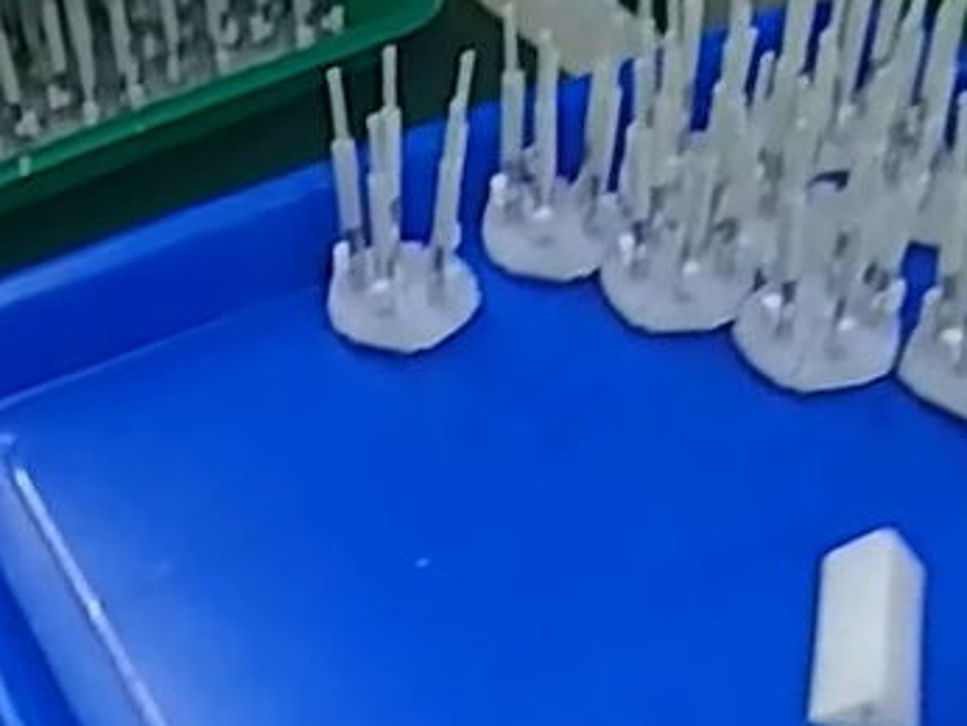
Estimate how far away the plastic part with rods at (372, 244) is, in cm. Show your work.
Edges: (395, 51), (395, 356)
Real span ≈ 7.7 cm
Apparent span = 356 - 51 = 305 px
Focal length ≈ 1590 px
Distance = focal length × real span / apparent span = 1590 × 7.7 / 305 = 40.1 cm
